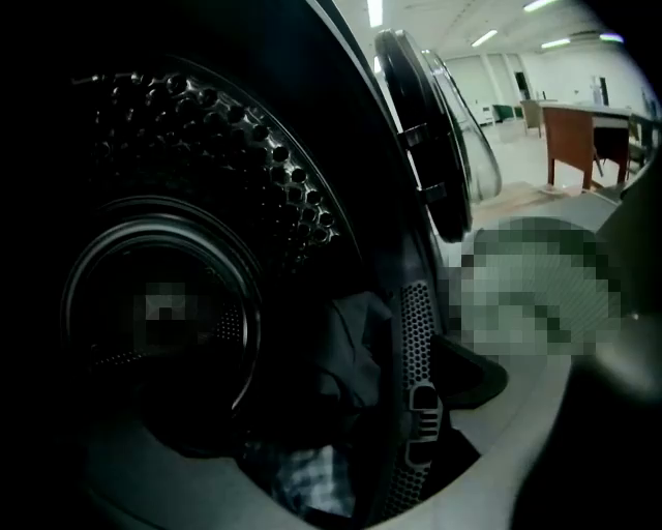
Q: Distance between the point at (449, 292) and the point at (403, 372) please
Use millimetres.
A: 137 millimetres
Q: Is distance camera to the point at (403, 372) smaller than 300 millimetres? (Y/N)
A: Y
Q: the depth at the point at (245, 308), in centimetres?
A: 38.2 centimetres
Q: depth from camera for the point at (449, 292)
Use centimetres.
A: 19.6 centimetres
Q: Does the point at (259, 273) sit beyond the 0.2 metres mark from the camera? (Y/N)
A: Y
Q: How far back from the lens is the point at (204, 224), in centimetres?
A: 31.1 centimetres
